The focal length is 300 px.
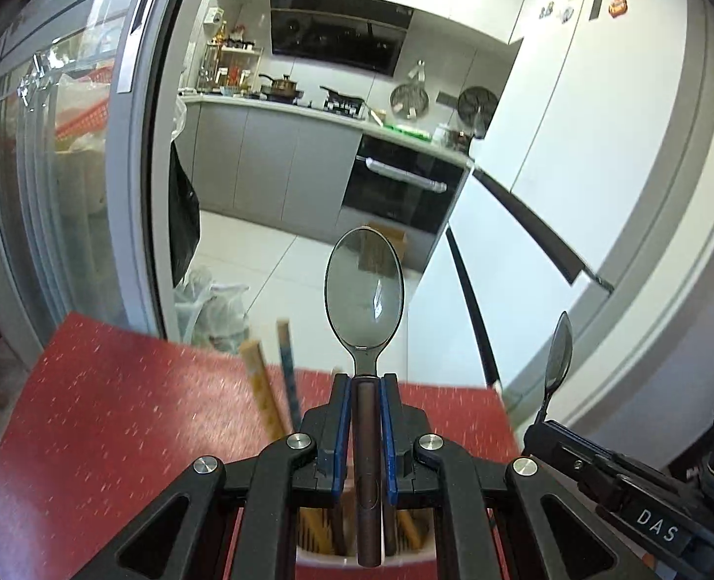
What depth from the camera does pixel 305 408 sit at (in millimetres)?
369

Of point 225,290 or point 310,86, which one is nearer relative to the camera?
point 225,290

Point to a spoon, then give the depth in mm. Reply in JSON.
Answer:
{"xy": [364, 293], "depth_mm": 124}

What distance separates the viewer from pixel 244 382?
37.3 centimetres

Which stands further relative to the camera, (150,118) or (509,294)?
(509,294)

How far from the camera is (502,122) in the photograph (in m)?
0.859

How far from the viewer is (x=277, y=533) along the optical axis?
0.044 metres

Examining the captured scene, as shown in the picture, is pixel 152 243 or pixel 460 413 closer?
pixel 152 243

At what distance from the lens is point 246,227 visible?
181.1cm

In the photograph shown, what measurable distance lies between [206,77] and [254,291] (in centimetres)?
157.1

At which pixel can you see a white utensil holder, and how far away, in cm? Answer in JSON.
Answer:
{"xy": [328, 560], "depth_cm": 13.6}

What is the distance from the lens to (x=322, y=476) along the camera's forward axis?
0.224 feet

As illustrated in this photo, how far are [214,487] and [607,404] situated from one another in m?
0.462

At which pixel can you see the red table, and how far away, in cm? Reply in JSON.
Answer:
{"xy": [117, 401], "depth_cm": 27.8}

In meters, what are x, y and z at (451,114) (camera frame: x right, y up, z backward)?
(0.635, 1.215, -1.775)

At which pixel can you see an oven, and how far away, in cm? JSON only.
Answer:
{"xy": [402, 190], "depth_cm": 164.5}

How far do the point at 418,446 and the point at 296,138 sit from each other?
5.790ft

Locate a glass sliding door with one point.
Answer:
(68,190)

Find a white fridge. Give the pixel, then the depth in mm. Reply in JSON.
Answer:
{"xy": [584, 140], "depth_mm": 413}

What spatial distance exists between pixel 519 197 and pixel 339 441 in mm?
761

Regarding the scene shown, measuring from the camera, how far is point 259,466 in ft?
0.214

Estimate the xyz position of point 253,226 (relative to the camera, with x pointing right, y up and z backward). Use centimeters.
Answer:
(-66.3, 41.4, -185.1)

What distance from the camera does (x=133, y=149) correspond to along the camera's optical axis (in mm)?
246
